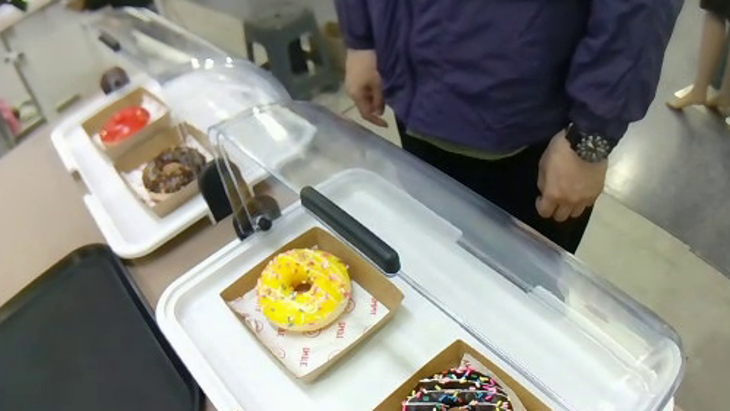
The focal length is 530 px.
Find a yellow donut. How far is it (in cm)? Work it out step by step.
Position in the image: (305, 285)
Edges: (258, 290), (350, 290)
Apparent size = 350 − 258 = 92 px
Actual size ≈ 9.2 cm
Distance = focal length × actual size / apparent size = 530 × 9.2 / 92 = 53.0 cm
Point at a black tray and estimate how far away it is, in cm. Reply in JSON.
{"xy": [79, 388], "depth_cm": 51.2}
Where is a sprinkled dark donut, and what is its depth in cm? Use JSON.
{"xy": [174, 168], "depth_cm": 67.9}
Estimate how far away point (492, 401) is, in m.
0.415
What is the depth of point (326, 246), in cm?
56.4
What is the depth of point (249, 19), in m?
2.079
